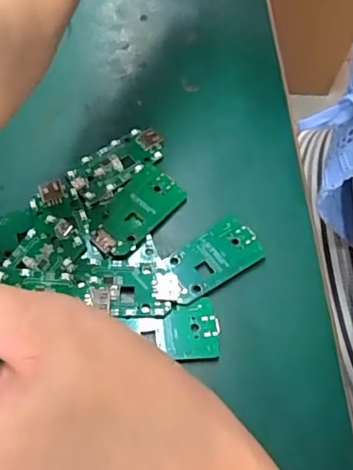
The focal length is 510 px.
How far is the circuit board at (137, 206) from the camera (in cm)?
30.2
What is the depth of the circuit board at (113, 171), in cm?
32.0
